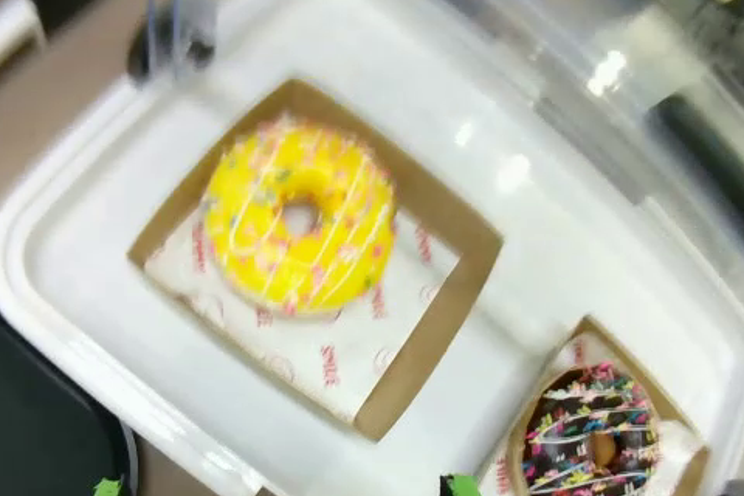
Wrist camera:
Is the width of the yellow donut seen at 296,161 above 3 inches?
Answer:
Yes.
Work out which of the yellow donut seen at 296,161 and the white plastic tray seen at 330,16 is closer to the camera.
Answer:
I'd say the yellow donut.
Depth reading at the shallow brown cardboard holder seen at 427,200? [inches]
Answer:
Around 11.2 inches.
